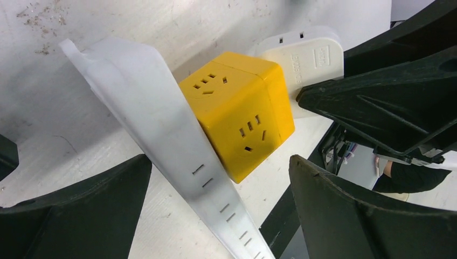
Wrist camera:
| L/R offset from the gripper to the yellow cube adapter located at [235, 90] | right: 10 mm |
| the yellow cube adapter depth estimate | 133 mm |
